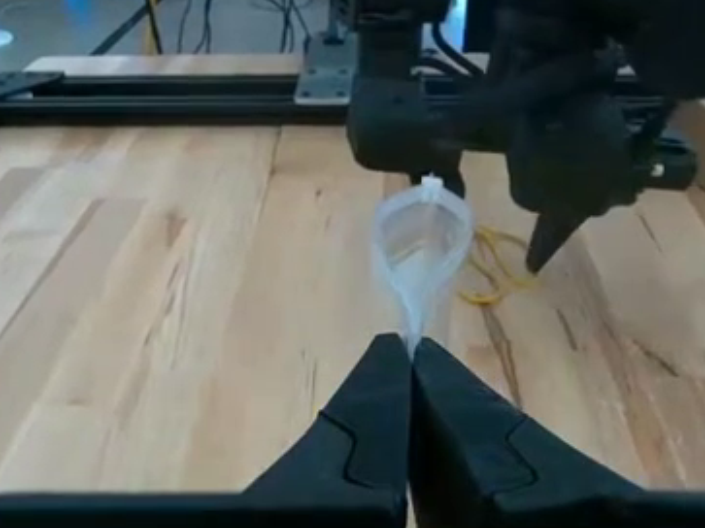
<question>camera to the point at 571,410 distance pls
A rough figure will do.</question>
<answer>Its depth is about 0.31 meters.</answer>
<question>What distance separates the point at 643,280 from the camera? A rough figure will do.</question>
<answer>It's 0.39 meters away.</answer>
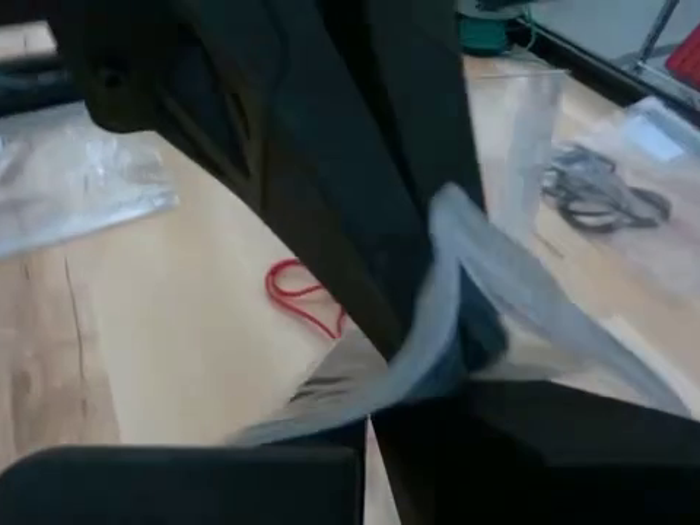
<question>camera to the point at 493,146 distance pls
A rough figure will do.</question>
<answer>Its depth is about 0.37 meters.</answer>
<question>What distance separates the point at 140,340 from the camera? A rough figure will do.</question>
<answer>It's 0.24 meters away.</answer>
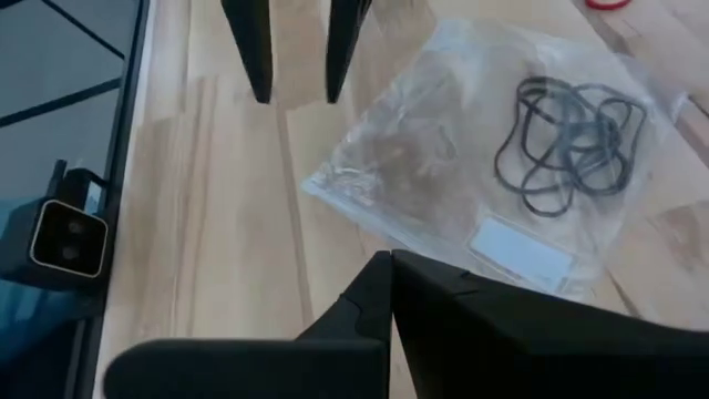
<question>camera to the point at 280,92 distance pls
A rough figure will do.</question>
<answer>Its depth is about 0.28 meters.</answer>
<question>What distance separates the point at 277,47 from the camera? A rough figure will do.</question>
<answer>It's 0.31 meters away.</answer>
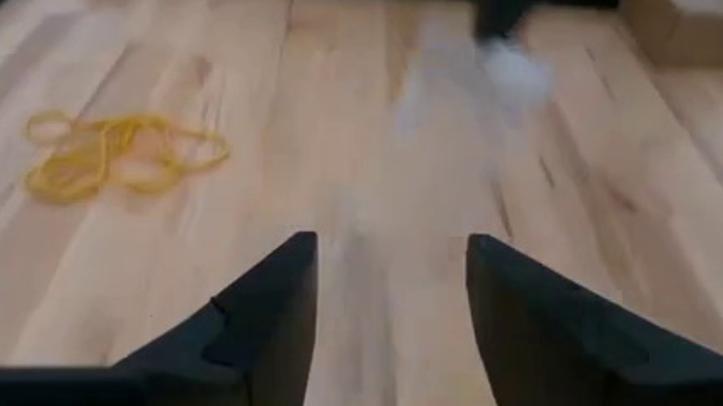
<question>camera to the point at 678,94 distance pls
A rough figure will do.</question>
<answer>Its depth is about 0.44 meters.</answer>
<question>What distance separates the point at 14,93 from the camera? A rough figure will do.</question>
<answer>It's 0.39 meters away.</answer>
